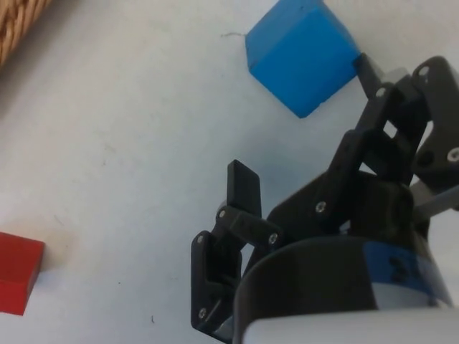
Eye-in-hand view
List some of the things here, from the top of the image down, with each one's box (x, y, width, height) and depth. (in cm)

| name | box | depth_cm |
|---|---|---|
| blue cube | [246, 0, 114, 118] | 24.2 |
| wicker basket | [0, 0, 51, 66] | 21.8 |
| red block | [0, 233, 44, 82] | 39.1 |

